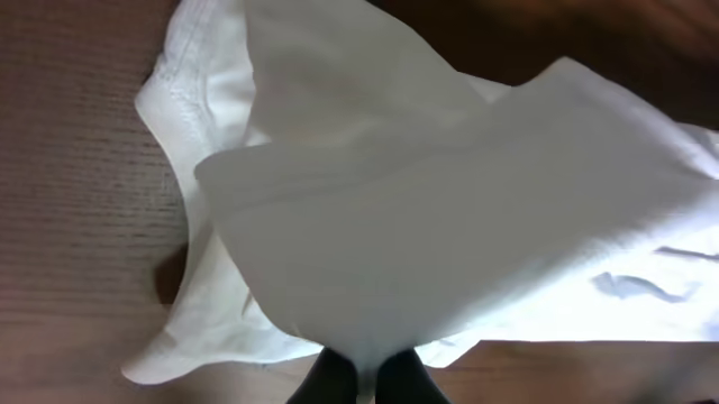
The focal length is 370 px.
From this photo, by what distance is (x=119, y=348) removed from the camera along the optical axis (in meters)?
0.203

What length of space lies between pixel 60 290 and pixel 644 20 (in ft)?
1.122

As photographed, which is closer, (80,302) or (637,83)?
(80,302)

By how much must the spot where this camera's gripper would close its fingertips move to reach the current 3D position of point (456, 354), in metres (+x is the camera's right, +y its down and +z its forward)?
(0.071, 0.080, 0.177)

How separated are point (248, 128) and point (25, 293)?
14.0 centimetres

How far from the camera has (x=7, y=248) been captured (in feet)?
0.533

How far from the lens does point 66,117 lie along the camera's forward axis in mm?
146

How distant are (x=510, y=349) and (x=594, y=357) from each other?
0.402 ft

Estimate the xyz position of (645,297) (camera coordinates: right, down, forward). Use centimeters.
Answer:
(24.3, 8.2, 31.0)

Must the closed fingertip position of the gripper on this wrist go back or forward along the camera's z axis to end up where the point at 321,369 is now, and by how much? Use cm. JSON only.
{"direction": "back", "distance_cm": 3.1}

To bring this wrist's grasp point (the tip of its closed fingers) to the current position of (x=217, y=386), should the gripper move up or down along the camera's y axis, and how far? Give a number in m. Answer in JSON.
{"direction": "down", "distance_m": 0.087}

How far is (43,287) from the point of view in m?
0.175

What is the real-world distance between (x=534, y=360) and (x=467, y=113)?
0.918 ft

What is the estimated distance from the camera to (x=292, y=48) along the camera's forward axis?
0.141m

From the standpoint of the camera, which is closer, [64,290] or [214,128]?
[214,128]

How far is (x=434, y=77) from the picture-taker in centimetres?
15.4

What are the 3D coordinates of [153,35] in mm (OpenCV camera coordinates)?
(-82, -66, 142)

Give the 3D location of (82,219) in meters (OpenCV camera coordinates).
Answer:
(-0.129, 0.008, 0.166)

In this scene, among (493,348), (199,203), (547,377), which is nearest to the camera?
(199,203)

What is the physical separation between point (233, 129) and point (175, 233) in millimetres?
66

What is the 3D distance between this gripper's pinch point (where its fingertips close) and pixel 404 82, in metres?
0.104

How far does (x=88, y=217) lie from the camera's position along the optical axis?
166mm

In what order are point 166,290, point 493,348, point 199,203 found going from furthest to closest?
1. point 493,348
2. point 166,290
3. point 199,203

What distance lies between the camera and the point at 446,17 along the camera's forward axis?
0.172m

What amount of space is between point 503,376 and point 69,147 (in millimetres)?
359

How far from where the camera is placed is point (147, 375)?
157 millimetres

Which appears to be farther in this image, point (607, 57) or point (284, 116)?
point (607, 57)
